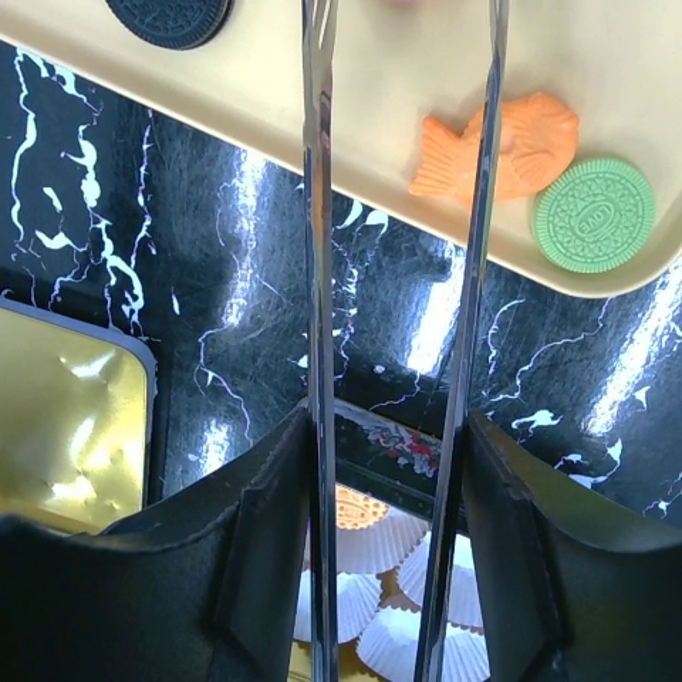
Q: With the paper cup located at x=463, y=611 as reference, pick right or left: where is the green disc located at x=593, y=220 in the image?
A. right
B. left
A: A
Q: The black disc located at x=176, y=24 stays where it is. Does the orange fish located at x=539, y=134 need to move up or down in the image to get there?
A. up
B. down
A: A
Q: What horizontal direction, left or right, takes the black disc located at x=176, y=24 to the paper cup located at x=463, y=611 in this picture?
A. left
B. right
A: B
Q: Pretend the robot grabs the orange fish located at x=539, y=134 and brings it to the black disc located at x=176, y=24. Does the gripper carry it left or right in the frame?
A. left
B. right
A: A
